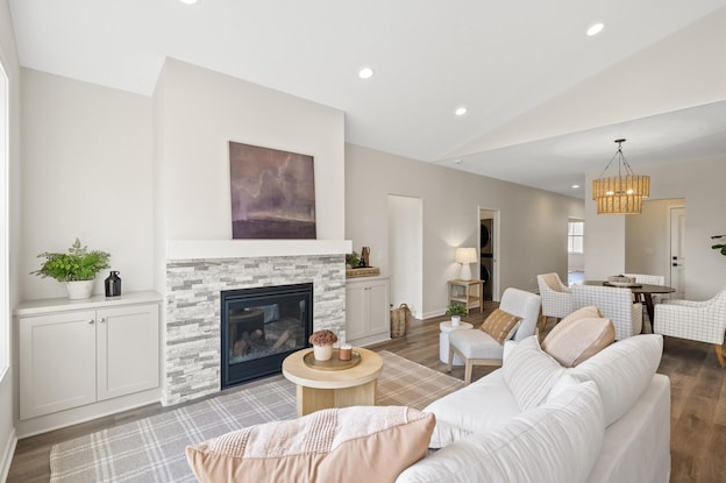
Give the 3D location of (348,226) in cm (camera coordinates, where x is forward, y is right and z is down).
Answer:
(497, -20, -21)

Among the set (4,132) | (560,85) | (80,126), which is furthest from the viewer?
(560,85)

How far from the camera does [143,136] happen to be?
341cm

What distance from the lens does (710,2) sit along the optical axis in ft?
11.0

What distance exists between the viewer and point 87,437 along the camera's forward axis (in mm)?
2487

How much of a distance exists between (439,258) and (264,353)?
3724 millimetres

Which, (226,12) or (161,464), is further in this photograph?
(226,12)

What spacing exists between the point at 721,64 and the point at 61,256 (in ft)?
20.3

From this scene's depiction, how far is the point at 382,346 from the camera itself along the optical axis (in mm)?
4553

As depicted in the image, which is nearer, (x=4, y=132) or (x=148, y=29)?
(x=4, y=132)

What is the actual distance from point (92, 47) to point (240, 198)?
62.4 inches

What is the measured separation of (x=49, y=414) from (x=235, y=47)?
318 cm

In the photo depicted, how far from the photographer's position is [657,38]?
373cm

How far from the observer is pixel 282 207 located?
11.7 feet

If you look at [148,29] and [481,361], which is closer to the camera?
[148,29]

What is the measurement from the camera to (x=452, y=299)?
6543 mm

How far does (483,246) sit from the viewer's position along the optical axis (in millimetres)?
7789

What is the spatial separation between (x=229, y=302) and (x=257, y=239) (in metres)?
0.63

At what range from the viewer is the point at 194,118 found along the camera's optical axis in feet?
10.2

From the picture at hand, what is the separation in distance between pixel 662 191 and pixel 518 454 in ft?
22.8

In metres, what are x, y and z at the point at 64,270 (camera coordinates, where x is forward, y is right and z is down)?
(2.80, -2.36, 0.23)

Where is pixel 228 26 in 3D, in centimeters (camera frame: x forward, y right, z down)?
(276, -105, -167)

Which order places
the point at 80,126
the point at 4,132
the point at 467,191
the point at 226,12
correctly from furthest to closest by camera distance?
the point at 467,191, the point at 80,126, the point at 226,12, the point at 4,132
